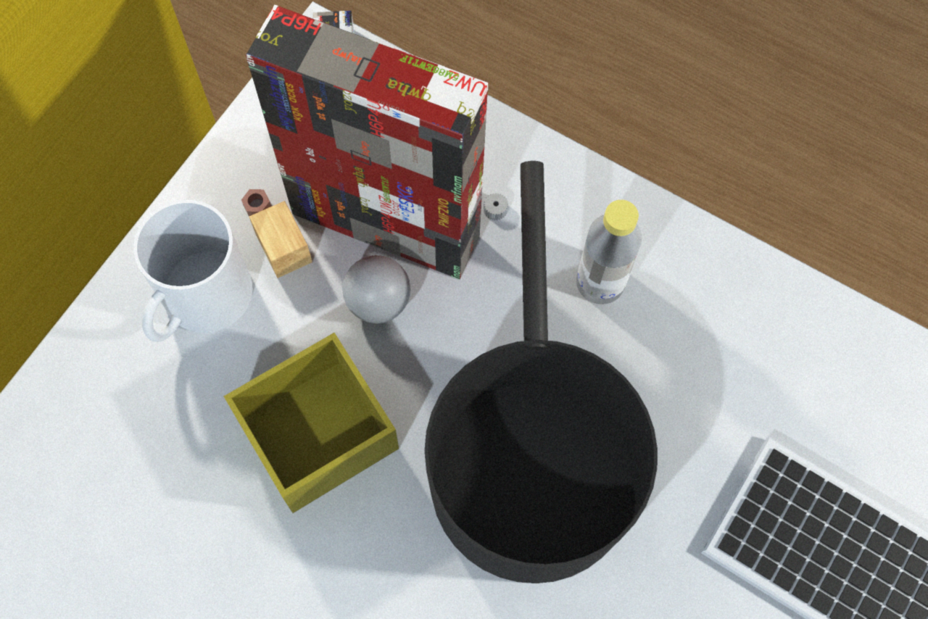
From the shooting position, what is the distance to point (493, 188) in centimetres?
119.9

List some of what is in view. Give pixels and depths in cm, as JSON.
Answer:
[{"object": "box", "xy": [373, 139], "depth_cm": 95.7}, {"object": "bottle", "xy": [609, 253], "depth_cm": 104.7}]

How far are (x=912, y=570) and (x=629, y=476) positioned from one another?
0.877 ft

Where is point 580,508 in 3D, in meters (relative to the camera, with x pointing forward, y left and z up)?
(1.074, -0.109, -0.187)

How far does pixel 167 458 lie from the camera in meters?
1.091

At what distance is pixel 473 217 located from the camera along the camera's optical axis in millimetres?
1090

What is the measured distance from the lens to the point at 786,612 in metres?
1.045

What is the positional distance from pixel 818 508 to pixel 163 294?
0.637 m

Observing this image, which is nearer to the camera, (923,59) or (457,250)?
(457,250)

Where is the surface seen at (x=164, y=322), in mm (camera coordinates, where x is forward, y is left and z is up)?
(1141, 298, -13)

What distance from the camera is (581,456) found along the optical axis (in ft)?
3.582

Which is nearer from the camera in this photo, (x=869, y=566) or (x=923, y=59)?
(x=869, y=566)

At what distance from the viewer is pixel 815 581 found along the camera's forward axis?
1039 millimetres

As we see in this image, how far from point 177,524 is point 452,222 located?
0.381 m

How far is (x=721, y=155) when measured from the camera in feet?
7.035

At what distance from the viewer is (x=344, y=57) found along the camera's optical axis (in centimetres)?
91.5

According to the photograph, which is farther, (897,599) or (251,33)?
(251,33)

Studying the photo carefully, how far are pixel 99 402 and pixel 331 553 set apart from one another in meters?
0.272
